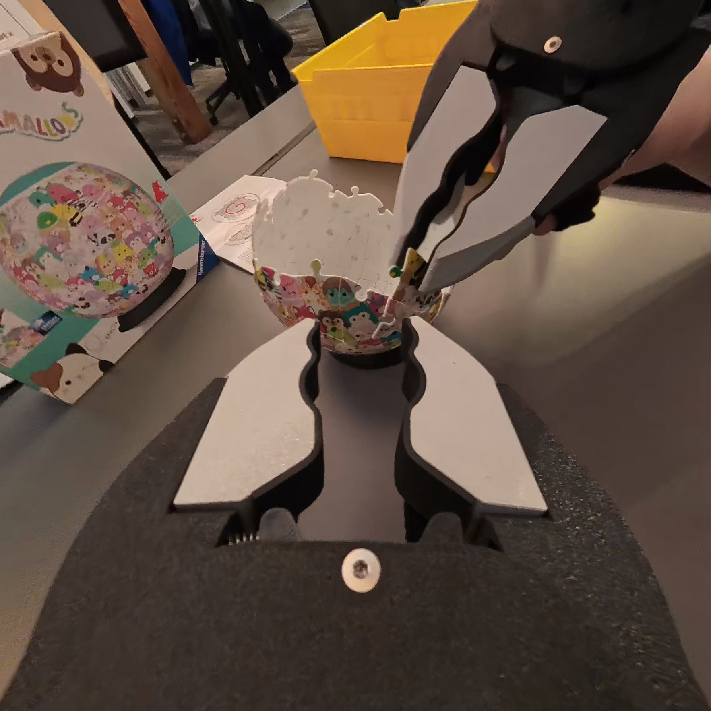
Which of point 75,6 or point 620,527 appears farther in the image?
point 75,6

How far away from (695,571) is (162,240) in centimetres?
42.1

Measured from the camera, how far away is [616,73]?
11.1 cm

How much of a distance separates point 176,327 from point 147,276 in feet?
0.170

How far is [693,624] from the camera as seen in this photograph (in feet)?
0.450

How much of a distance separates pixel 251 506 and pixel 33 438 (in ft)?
1.059

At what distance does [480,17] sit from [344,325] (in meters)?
0.149

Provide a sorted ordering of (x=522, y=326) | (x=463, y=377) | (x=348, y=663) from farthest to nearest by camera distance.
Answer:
(x=522, y=326) → (x=463, y=377) → (x=348, y=663)

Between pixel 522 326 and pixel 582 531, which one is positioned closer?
pixel 582 531

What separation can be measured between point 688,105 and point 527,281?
0.126 m

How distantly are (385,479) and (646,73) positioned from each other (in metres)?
0.213

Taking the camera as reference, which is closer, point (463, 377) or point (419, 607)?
point (419, 607)

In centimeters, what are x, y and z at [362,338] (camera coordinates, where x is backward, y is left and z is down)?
(-18.0, -0.5, -1.0)

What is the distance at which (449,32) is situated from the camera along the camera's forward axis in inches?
16.32

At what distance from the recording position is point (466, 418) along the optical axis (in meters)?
0.081

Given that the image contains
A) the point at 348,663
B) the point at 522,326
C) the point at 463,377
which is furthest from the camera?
the point at 522,326

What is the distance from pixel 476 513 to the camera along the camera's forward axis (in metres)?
0.063

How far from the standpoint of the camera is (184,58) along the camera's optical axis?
2393 millimetres

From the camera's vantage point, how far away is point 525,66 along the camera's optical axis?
0.128m

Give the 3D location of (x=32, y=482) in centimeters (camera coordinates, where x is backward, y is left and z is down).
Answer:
(-25.1, 23.7, 9.3)

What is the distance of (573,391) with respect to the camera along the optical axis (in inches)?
7.87

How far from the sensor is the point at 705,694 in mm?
127

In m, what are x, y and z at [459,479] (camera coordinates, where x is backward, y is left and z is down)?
(-0.067, -0.022, 0.025)
